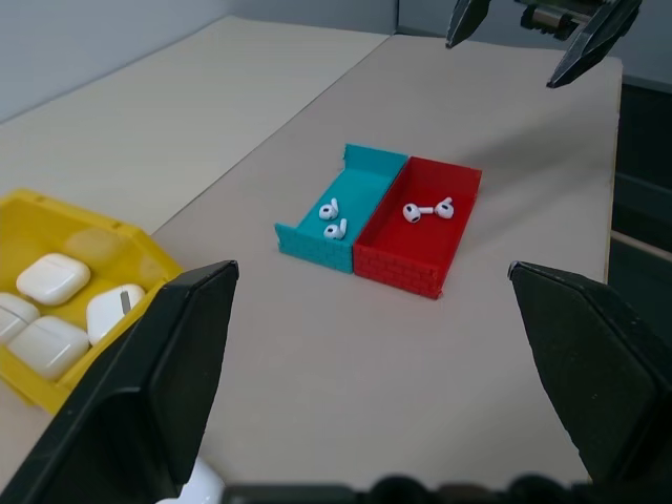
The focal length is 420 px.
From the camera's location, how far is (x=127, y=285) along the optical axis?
0.32 m

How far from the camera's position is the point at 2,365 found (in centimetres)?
25.2

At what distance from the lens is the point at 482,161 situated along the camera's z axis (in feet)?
1.47

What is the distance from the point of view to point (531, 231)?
366 mm

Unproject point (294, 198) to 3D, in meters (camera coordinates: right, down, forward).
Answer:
(-0.043, -0.057, 0.428)

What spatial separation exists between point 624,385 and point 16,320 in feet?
1.20

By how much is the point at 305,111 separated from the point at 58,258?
357 millimetres

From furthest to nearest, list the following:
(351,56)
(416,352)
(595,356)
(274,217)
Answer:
(351,56) → (274,217) → (416,352) → (595,356)

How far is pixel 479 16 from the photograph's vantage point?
26.9cm

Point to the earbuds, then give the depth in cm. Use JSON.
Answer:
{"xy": [425, 211], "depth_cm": 39.2}

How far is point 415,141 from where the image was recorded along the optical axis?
0.49 meters

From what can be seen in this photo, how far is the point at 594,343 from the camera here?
72mm

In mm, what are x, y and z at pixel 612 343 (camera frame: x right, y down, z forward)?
(46, 15, 68)

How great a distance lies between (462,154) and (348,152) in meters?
0.13

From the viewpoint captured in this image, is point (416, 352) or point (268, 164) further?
point (268, 164)

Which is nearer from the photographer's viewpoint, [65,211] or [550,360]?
[550,360]

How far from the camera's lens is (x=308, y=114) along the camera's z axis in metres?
0.56

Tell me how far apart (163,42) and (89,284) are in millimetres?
576
